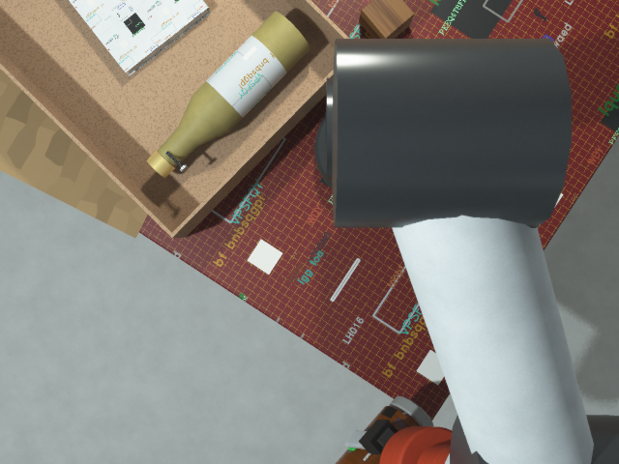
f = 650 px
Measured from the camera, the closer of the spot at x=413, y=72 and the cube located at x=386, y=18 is the spot at x=413, y=72.
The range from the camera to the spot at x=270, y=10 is 799 millimeters.
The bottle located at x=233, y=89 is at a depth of 740 millimeters.
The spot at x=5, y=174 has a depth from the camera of 1544 millimeters.
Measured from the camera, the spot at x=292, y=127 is 792 millimeters away.
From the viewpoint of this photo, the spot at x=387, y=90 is 299 millimeters away.
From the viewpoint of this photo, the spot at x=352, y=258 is 801 millimeters away.
